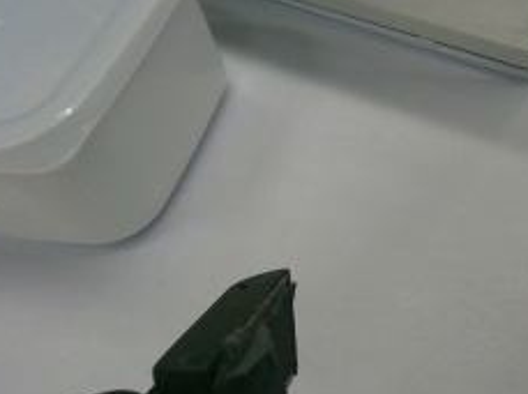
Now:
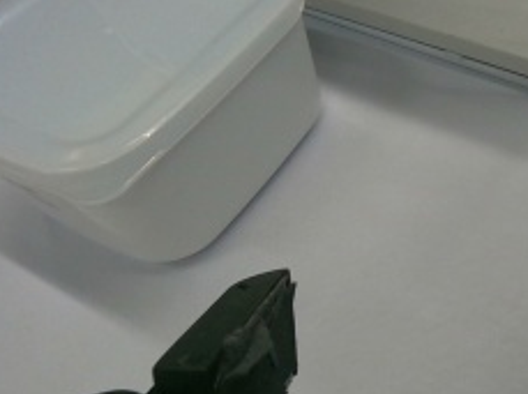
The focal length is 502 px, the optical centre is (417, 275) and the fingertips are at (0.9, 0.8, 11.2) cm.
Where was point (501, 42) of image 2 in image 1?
[472, 27]
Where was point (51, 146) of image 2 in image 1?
out of view
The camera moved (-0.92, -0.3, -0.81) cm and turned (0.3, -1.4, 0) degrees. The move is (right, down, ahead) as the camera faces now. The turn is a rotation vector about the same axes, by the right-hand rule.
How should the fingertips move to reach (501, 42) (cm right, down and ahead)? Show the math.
Match in image 1: (472, 27)
Lens distortion: small
Without the rotation = (472, 27) rotated by (-0.3, 1.4, 0) degrees = (484, 30)
Parallax in x = 484 - 501 = -17 px
Pixels from centre = 484 - 417 = 67 px
Depth = (focal length * move right - pixels from centre * move ahead) / parallax = (502 * (-0.92) - 67 * (-0.81)) / (-17) = (-461.84 - (-54.27)) / (-17) = -407.57 / (-17) = 24.0 cm
Right of the camera = (x - centre x) * depth / focal length = (501 - 417) * 24.0 / 502 = 4.0 cm
Down from the camera = (y - centre y) * depth / focal length = (42 - 275) * 24.0 / 502 = -11.1 cm
Offset = (right, down, depth) - fingertips = (4.0, -11.1, 24.0) - (0.9, 0.8, 11.2) = (3.1, -11.9, 12.8) cm
Between the fingers? no
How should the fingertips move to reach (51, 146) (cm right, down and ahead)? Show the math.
Match in image 1: out of view, so can't triangulate
Estimated depth ≈ 15.2 cm
Right of the camera ≈ -11.2 cm
Down from the camera ≈ -4.0 cm
Offset = (right, down, depth) - fingertips = (-11.2, -4.0, 15.2) - (0.9, 0.8, 11.2) = (-12.1, -4.8, 4.0) cm
Between the fingers? no
